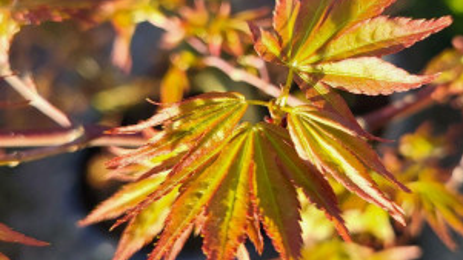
The maple branch @ 399,108 appears at a camera distance of 11 inches.
The japanese maple leaf @ 216,191 appears at a camera distance of 9 inches.
Pixel 282,28 appears at a camera distance of 10 inches.
